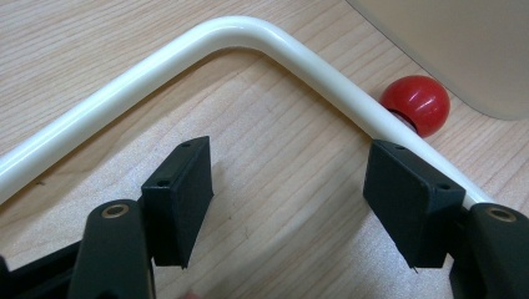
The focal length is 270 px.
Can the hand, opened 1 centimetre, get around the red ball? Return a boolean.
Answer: False
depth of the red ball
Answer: It's 10.0 centimetres away.
